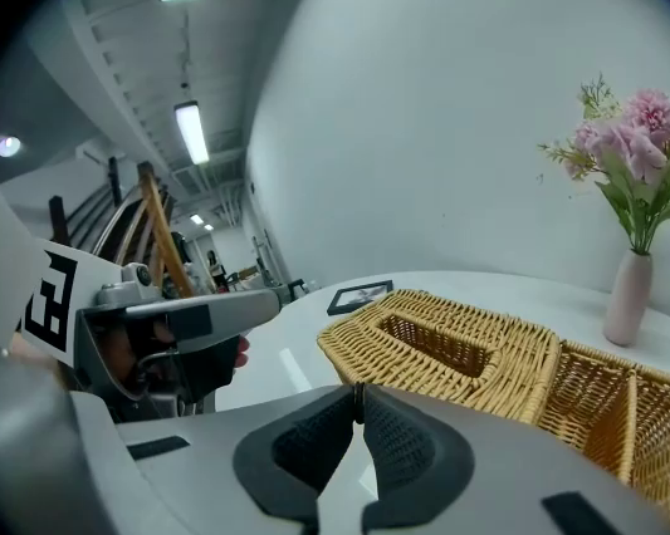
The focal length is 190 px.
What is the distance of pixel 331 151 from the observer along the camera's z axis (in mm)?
833

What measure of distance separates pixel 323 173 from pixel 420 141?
23.48 inches

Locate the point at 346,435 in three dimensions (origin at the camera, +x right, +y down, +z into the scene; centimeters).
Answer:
(0.4, 9.1, 8.0)

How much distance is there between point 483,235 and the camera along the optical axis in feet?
1.291

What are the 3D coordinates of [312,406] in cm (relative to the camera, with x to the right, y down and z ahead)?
(-1.2, 6.2, 7.3)

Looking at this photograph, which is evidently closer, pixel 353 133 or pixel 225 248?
pixel 353 133

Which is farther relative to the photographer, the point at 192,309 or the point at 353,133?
the point at 353,133

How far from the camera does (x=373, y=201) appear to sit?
2.338 feet

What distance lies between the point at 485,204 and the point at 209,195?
491.0cm

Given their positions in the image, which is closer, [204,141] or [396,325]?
[396,325]

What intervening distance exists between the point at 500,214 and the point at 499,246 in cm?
8.0

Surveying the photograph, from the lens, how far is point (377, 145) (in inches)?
23.23

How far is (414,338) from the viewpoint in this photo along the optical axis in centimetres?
17.5

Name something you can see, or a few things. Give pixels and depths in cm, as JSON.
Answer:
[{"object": "box", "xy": [494, 349], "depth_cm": 10.2}]

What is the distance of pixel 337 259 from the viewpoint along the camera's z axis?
116.4 cm

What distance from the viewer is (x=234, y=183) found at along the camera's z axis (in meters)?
3.598

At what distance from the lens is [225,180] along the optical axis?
351.1cm

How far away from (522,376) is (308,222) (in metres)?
1.397
